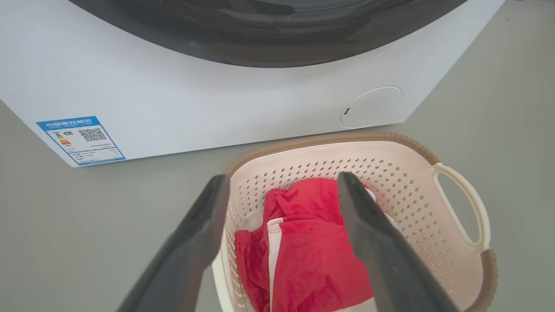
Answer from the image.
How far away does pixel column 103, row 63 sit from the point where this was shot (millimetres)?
300mm
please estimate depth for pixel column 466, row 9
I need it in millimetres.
336mm
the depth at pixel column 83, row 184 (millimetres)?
461mm
